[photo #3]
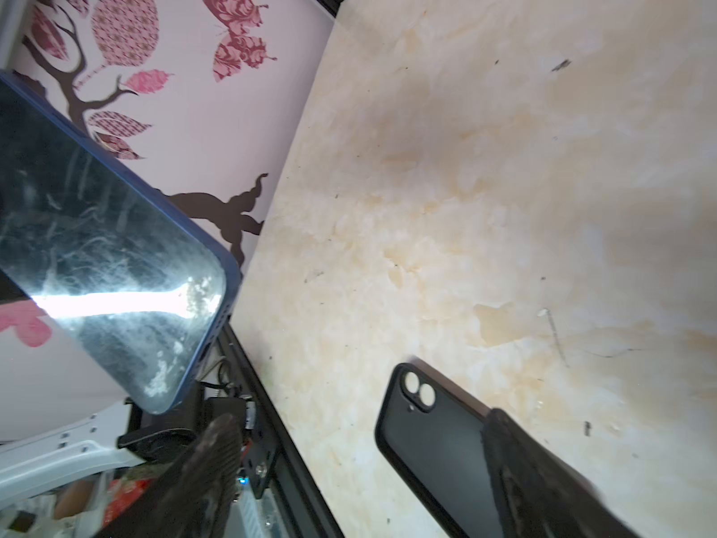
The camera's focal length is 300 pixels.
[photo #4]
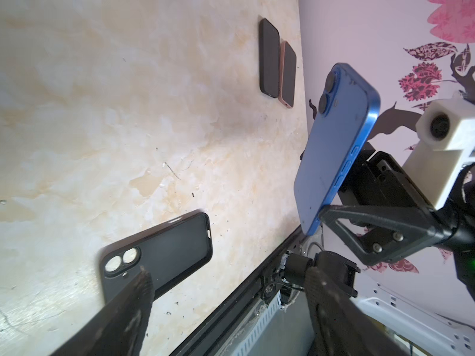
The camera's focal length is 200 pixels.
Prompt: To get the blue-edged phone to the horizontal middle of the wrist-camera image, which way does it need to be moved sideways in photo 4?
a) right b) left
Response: b

